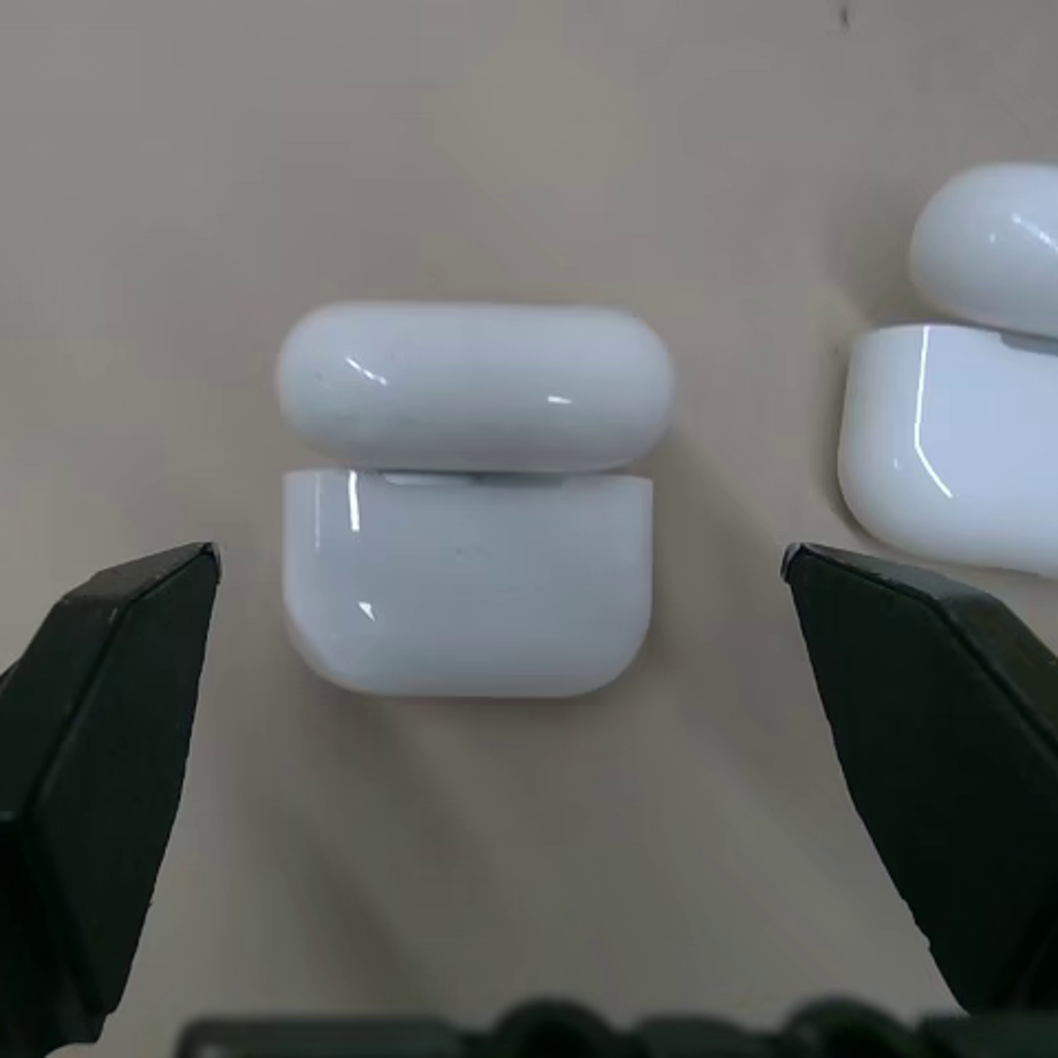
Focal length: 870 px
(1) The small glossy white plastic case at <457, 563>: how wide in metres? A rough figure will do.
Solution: 0.05 metres
